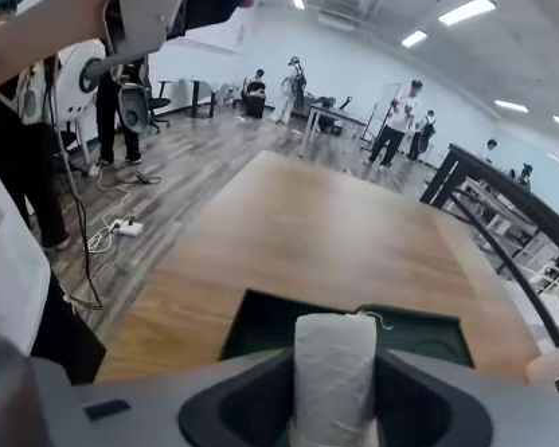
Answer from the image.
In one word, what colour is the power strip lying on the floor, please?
White

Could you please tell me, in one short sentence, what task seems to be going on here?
The gripper seems to be handling a white object at a dark green tray on a wooden table.

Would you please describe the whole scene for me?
A gripper's wrist camera looks out over a light wooden table with a dark green tray near its edge and a white object by the gripper. Beyond it is a bright room with white walls, a grey wood-look floor and ceiling lights, where several people are standing or sitting among tables and equipment. Cables and a power strip lie on the floor to the left.

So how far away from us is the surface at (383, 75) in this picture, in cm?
439.7 centimetres.

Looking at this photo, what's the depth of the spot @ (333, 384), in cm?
7.8 centimetres.

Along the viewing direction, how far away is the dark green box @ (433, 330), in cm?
16.4 centimetres.

